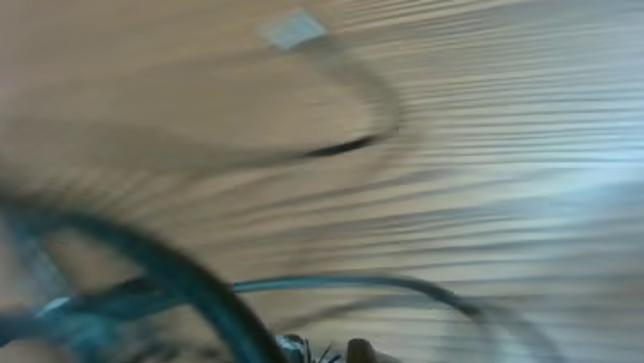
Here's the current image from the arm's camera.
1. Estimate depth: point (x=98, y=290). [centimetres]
Point (x=98, y=290) sits about 47 cm away.
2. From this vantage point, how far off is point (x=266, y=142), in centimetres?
Around 40 cm.
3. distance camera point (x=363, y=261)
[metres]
About 0.35 m from the camera.
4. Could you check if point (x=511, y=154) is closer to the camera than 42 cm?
yes
